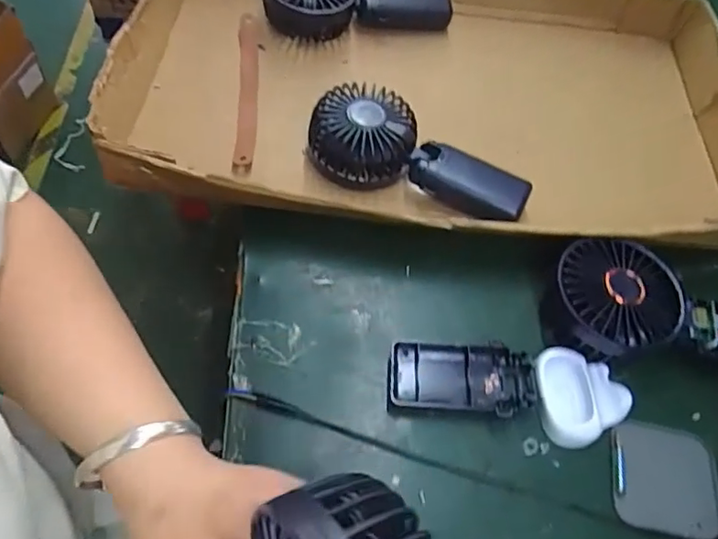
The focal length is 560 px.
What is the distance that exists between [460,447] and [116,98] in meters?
0.367

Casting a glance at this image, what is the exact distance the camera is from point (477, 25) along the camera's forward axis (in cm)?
59.0

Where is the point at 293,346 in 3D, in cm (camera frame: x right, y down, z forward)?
(-4.5, 5.3, 38.6)

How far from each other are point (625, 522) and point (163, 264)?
3.581ft

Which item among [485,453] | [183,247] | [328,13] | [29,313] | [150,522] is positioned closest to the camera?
[150,522]

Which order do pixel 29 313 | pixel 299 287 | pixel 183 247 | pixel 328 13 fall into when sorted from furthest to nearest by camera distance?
pixel 183 247 > pixel 328 13 > pixel 299 287 > pixel 29 313

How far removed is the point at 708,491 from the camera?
0.348 metres

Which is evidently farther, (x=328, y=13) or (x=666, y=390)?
(x=328, y=13)

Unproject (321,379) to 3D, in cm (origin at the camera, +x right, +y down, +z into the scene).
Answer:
(-2.5, 7.3, 37.3)

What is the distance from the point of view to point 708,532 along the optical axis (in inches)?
13.14

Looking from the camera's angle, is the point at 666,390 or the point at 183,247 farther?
the point at 183,247

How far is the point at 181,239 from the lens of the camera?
1263 mm

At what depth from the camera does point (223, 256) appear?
1.247m

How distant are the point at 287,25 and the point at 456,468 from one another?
42.1 centimetres

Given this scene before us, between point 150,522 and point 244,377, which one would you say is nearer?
point 150,522

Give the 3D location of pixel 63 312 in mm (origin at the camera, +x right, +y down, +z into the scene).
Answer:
(-168, 24, 321)

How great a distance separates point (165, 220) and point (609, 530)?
1139 mm

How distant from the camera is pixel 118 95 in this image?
0.450m

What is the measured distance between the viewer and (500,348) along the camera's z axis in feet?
1.245

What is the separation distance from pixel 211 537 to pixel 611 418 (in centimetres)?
25.9

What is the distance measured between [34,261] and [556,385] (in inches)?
13.29

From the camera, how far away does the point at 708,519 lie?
0.338m

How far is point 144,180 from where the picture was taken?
422 millimetres
